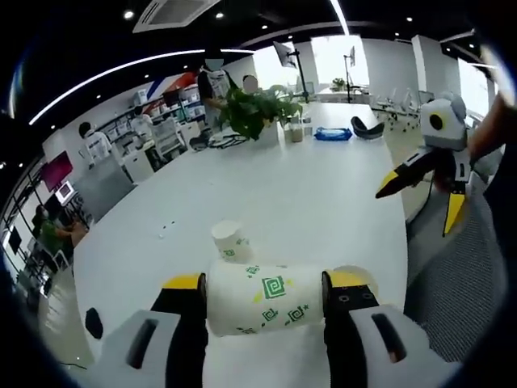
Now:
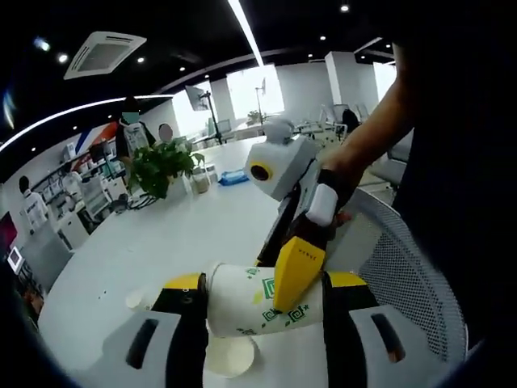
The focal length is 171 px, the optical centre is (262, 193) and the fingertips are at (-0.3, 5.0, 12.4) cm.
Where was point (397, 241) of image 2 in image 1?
[482, 228]
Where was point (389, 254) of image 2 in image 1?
[472, 240]
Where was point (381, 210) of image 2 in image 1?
[475, 196]
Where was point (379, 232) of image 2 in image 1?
[467, 217]
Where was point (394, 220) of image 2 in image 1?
[483, 207]
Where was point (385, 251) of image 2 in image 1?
[469, 237]
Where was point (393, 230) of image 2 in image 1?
[481, 217]
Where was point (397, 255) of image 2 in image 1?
[478, 241]
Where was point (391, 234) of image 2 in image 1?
[480, 220]
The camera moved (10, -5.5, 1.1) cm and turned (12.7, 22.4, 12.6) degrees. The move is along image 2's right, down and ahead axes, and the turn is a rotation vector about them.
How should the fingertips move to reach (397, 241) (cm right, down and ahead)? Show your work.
In image 1: (482, 228)
Lens distortion: too large to triangulate
Depth ≈ 17.2 cm
Right of the camera ≈ 18.5 cm
Down from the camera ≈ 6.5 cm
From the fingertips = (right, down, depth) - fingertips = (18.5, 6.5, 17.2) - (-0.3, 5.0, 12.4) = (18.8, 1.5, 4.8) cm
Between the fingers? no
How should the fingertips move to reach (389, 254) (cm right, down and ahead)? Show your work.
In image 1: (472, 240)
Lens distortion: too large to triangulate
Depth ≈ 18.5 cm
Right of the camera ≈ 18.4 cm
Down from the camera ≈ 8.8 cm
From the fingertips = (right, down, depth) - fingertips = (18.4, 8.8, 18.5) - (-0.3, 5.0, 12.4) = (18.7, 3.8, 6.1) cm
Between the fingers? no
